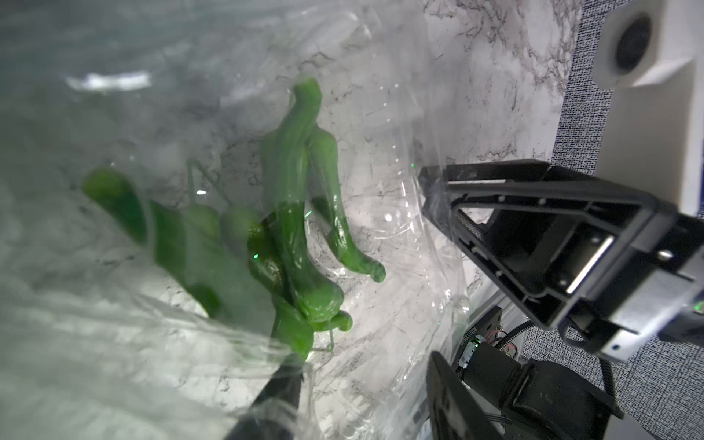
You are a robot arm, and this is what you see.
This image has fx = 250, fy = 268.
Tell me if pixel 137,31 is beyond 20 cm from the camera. no
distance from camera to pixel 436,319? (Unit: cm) 28.9 cm
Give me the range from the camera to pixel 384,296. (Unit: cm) 21.1 cm
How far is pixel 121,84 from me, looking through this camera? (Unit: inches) 3.4 in
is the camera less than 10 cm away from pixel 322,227 no
